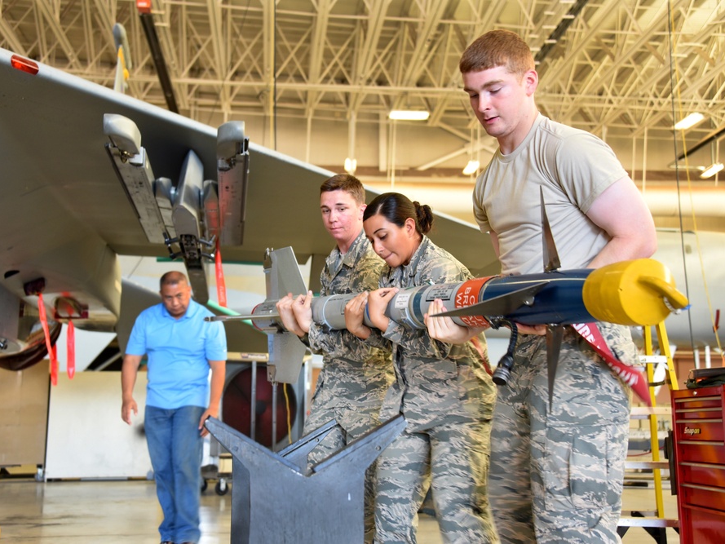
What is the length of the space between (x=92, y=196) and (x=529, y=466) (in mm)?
4180

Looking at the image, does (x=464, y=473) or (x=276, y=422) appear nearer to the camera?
(x=464, y=473)

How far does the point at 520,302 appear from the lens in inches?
72.3

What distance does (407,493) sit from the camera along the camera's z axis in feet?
8.47

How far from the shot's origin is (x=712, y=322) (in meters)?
8.78

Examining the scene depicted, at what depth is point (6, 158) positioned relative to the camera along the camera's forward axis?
14.0 feet

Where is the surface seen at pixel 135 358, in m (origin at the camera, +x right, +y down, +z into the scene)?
(-1.60, 0.61, 4.81)

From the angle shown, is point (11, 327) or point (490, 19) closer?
point (11, 327)

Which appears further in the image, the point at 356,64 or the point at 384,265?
the point at 356,64

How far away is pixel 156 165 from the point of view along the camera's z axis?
4.67m

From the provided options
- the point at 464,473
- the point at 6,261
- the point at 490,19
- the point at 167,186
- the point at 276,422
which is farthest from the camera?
the point at 490,19

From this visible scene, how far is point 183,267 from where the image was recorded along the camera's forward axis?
12.8 m

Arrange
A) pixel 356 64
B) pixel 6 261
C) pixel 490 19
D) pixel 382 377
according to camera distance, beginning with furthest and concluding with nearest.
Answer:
1. pixel 356 64
2. pixel 490 19
3. pixel 6 261
4. pixel 382 377

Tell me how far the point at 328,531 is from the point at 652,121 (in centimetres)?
1606

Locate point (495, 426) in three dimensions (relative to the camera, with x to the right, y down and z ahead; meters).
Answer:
(0.43, 0.50, 2.23)

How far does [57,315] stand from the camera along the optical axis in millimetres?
6912

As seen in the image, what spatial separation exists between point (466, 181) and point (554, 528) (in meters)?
14.6

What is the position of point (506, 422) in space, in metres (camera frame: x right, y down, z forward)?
(0.46, 0.48, 2.19)

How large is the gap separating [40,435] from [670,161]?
50.9 feet

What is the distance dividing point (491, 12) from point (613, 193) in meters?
11.1

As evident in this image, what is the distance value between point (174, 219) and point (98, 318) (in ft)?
11.3

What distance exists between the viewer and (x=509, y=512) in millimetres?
2182

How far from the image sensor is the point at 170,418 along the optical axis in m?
4.47
